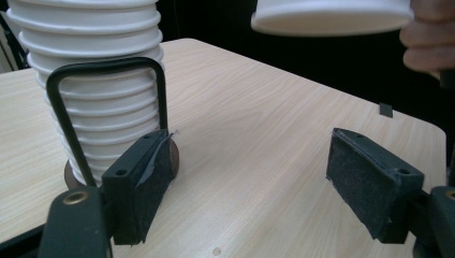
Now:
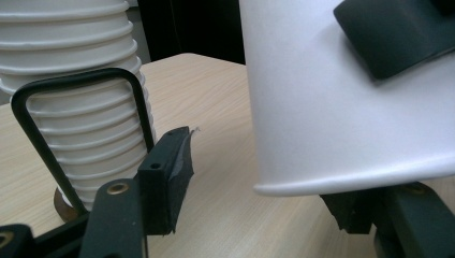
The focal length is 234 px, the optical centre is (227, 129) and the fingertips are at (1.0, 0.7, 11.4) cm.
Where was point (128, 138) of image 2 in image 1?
[145, 123]
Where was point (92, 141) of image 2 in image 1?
[114, 124]
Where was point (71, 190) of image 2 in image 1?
[87, 169]
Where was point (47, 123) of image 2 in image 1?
[74, 103]
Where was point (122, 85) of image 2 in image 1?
[147, 73]
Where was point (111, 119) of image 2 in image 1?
[133, 105]
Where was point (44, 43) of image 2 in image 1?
[84, 29]
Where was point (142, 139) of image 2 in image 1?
[157, 125]
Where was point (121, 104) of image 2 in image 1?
[144, 91]
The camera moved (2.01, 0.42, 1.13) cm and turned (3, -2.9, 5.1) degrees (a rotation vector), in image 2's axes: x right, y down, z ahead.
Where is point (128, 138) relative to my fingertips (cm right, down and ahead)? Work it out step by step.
Match in image 1: (145, 123)
Lens distortion: small
With the camera's turn undone = (145, 123) rotated by (-3, 2.9, -5.1) degrees = (158, 142)
Parallax in x = 158 - 128 = 30 px
Pixels from centre = 158 - 227 = -69 px
Depth = (focal length * move right - pixels from centre * move ahead) / parallax = (234 * 2.01 - (-69) * 1.13) / 30 = (470.34 - (-77.97)) / 30 = 548.31 / 30 = 18.3 cm
Right of the camera = (x - centre x) * depth / focal length = (128 - 227) * 18.3 / 234 = -7.7 cm
Down from the camera = (y - centre y) * depth / focal length = (138 - 129) * 18.3 / 234 = 0.7 cm
Offset = (right, down, depth) - fingertips = (-7.7, 0.7, 18.3) - (1.0, 0.7, 11.4) = (-8.7, 0.0, 6.9) cm
Between the fingers? no
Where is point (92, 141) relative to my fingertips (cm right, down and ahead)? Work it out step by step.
Match in image 1: (114, 124)
Lens distortion: small
With the camera's turn undone = (114, 124) rotated by (-3, 2.9, -5.1) degrees = (129, 146)
Parallax in x = 129 - 92 = 37 px
Pixels from centre = 129 - 227 = -98 px
Depth = (focal length * move right - pixels from centre * move ahead) / parallax = (234 * 2.01 - (-98) * 1.13) / 37 = (470.34 - (-110.74)) / 37 = 581.08 / 37 = 15.7 cm
Right of the camera = (x - centre x) * depth / focal length = (92 - 227) * 15.7 / 234 = -9.1 cm
Down from the camera = (y - centre y) * depth / focal length = (141 - 129) * 15.7 / 234 = 0.8 cm
Offset = (right, down, depth) - fingertips = (-9.1, 0.8, 15.7) - (1.0, 0.7, 11.4) = (-10.1, 0.1, 4.3) cm
Between the fingers? no
